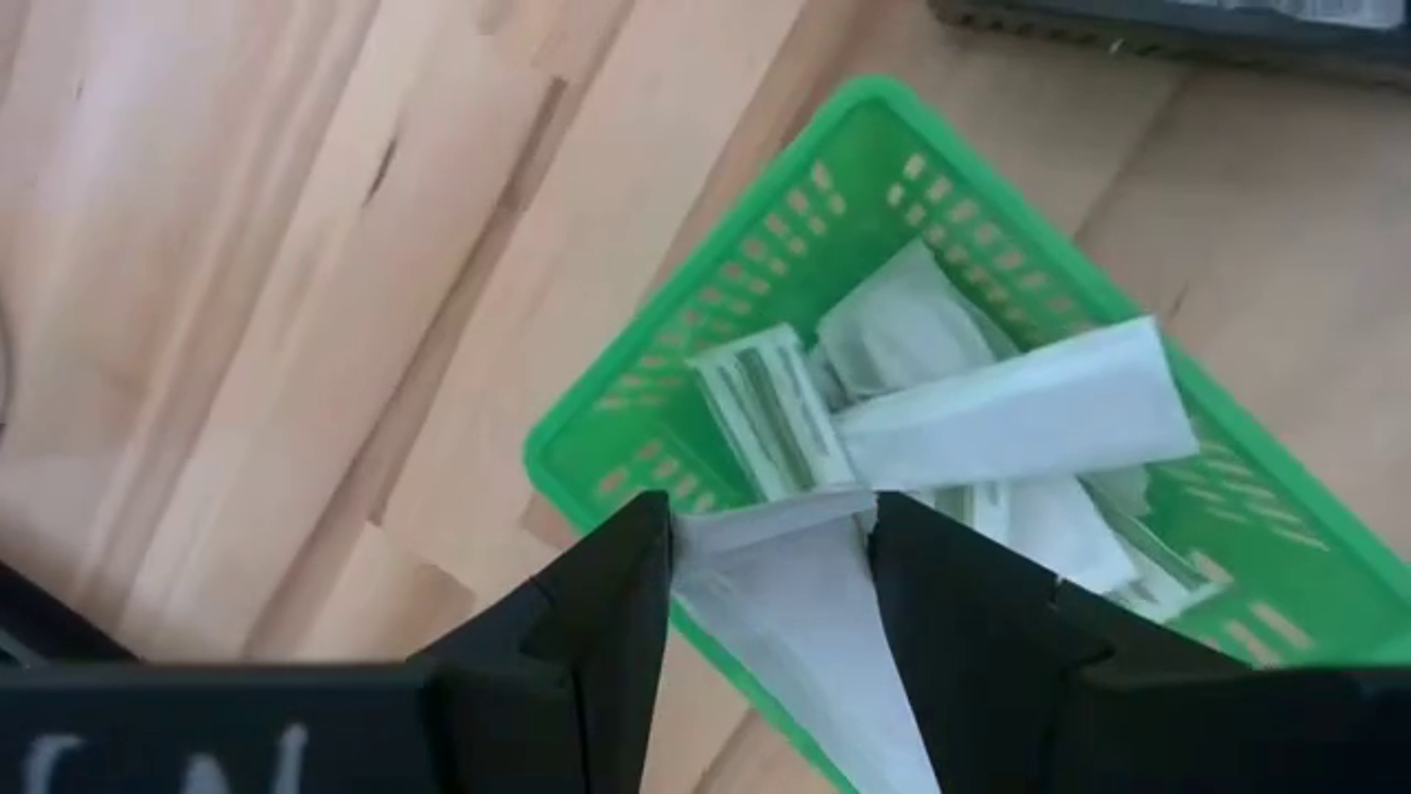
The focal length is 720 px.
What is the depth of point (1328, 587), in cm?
14.2
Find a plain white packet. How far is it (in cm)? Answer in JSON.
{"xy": [1070, 409], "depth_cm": 14.3}
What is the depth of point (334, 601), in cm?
24.4
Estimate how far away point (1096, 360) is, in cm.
13.6
